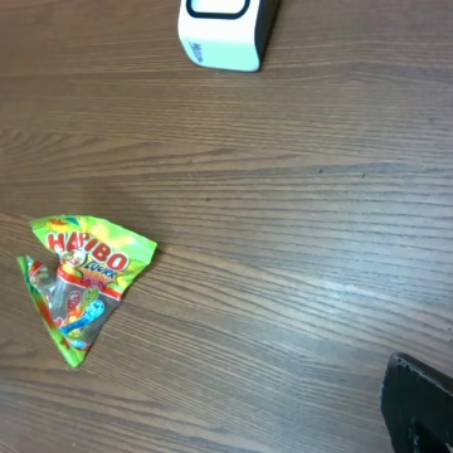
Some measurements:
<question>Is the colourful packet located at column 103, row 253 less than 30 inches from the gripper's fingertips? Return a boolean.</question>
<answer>True</answer>
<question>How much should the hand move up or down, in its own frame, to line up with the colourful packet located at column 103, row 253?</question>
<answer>5.6 inches down</answer>
